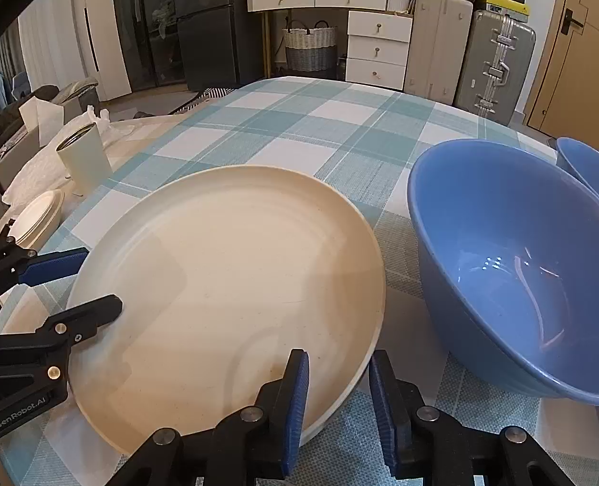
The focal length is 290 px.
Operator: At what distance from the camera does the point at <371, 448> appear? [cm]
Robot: It's roughly 12.8cm from the lens.
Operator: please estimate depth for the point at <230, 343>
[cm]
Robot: Looks like 16.3cm.
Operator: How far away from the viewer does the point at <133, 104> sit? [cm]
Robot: About 233.3cm from the camera.
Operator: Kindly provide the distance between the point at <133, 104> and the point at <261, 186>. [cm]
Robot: About 302.4cm, straight-line.
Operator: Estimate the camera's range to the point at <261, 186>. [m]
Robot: Maybe 0.209m.
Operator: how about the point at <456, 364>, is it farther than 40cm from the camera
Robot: no
